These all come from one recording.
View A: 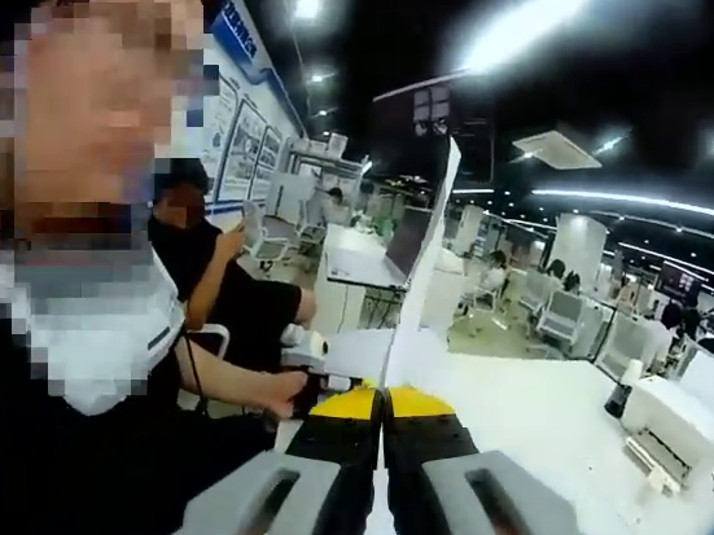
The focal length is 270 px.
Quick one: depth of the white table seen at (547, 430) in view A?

0.42 metres

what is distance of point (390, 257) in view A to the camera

1.06 metres

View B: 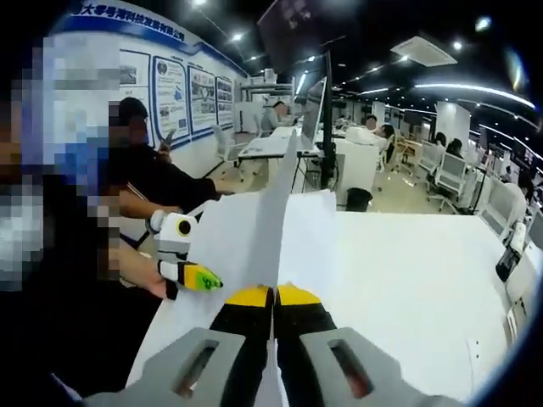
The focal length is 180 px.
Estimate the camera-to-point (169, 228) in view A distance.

0.72 metres

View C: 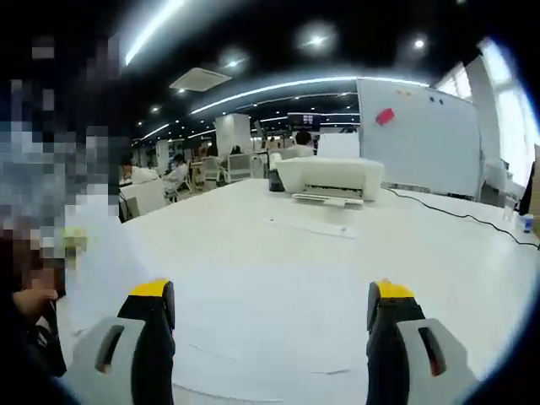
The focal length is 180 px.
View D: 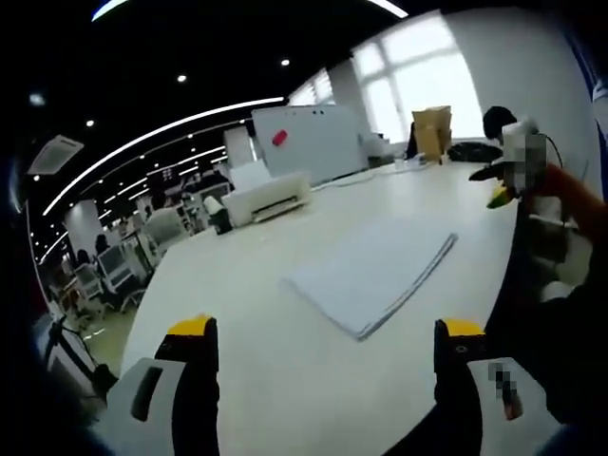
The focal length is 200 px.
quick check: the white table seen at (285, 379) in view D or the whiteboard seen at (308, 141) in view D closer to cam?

the white table

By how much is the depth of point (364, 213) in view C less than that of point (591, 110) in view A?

1.01 metres

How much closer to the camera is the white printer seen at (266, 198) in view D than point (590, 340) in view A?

1.51 metres

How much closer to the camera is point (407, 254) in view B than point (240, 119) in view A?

1.95 metres

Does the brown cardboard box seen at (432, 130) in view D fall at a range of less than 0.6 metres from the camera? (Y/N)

N

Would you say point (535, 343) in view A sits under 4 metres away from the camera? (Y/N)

Y

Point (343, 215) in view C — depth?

0.50 metres

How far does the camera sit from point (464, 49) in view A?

1.65 metres

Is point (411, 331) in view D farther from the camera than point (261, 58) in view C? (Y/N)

N

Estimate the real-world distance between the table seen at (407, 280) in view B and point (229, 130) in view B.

4.06 metres

